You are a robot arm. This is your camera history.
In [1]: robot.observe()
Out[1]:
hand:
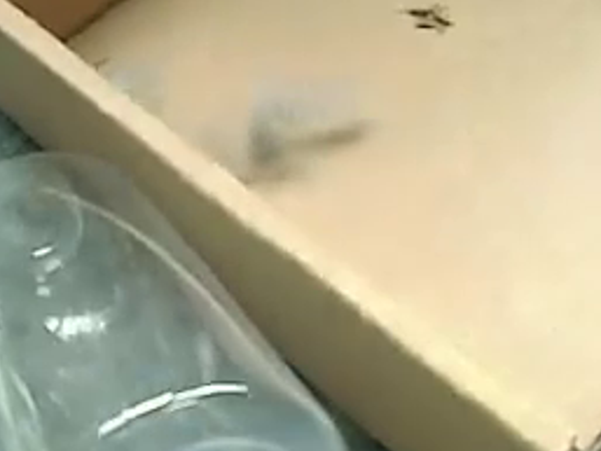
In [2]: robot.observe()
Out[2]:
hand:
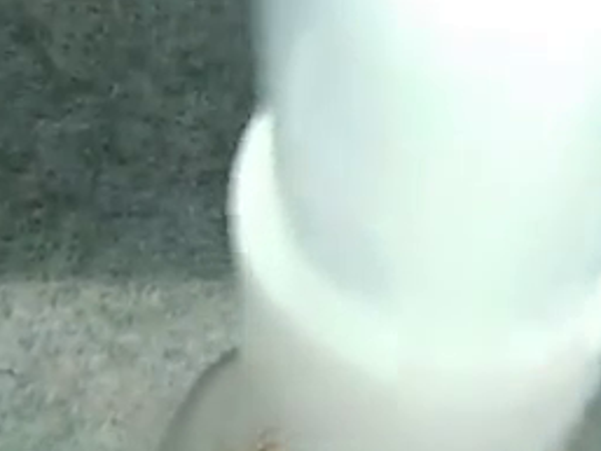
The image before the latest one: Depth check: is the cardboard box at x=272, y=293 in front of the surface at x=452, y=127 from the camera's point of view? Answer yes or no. yes
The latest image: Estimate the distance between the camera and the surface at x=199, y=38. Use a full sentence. By my estimate, the surface at x=199, y=38 is 9.8 inches from the camera.
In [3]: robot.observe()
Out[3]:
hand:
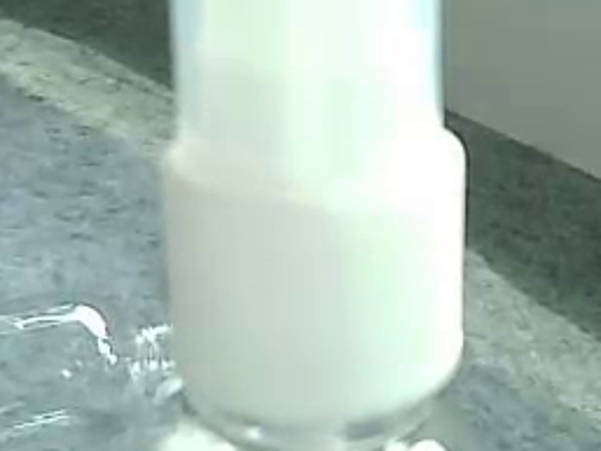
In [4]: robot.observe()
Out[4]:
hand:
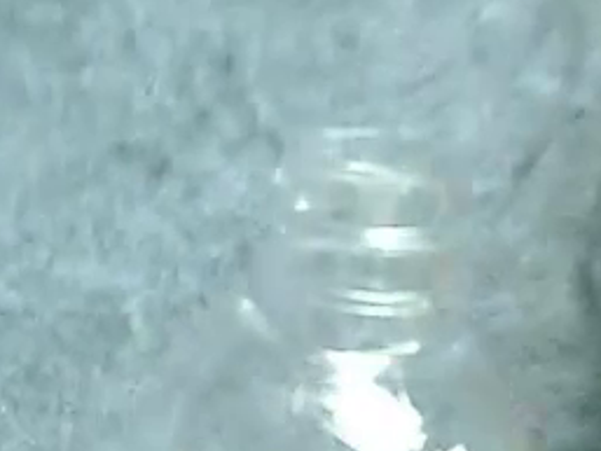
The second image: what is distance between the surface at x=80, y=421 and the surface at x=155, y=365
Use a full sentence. The surface at x=80, y=421 and the surface at x=155, y=365 are 0.7 inches apart.
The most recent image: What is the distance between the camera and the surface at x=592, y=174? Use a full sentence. In camera coordinates, the surface at x=592, y=174 has a depth of 8.5 inches.
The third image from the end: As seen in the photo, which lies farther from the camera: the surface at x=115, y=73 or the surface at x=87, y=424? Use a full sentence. Between the surface at x=87, y=424 and the surface at x=115, y=73, the one that lies farther from the camera is the surface at x=115, y=73.
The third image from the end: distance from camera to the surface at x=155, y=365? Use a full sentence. Along the camera's viewing axis, the surface at x=155, y=365 is 7.6 inches out.
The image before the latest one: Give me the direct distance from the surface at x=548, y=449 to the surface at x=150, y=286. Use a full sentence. As the crow flies, the surface at x=548, y=449 to the surface at x=150, y=286 is 5.4 inches.
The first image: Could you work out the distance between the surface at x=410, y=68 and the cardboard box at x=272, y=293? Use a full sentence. The distance separating the surface at x=410, y=68 and the cardboard box at x=272, y=293 is roughly 3.1 inches.
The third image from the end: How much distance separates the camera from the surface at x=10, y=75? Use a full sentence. The camera's distance to the surface at x=10, y=75 comes out to 9.3 inches.
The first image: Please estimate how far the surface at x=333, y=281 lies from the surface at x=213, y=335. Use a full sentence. The actual distance between the surface at x=333, y=281 and the surface at x=213, y=335 is close to 1.4 inches.
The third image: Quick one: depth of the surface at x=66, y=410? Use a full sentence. Seen from the camera, the surface at x=66, y=410 lies at a depth of 11.5 inches.
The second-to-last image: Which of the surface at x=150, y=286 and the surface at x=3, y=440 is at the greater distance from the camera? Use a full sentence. Between the surface at x=150, y=286 and the surface at x=3, y=440, the object deeper in the scene is the surface at x=150, y=286.
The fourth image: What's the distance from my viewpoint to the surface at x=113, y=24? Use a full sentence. The camera's distance to the surface at x=113, y=24 comes out to 7.9 inches.
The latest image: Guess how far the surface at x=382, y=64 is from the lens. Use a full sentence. Along the camera's viewing axis, the surface at x=382, y=64 is 8.3 inches out.
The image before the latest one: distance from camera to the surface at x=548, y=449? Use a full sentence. In camera coordinates, the surface at x=548, y=449 has a depth of 12.5 inches.
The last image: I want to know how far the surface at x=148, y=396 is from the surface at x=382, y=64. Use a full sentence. The direct distance between the surface at x=148, y=396 and the surface at x=382, y=64 works out to 3.1 inches.
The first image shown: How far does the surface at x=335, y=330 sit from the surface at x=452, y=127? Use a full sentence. The distance from the surface at x=452, y=127 to the surface at x=335, y=330 is 2.9 inches.
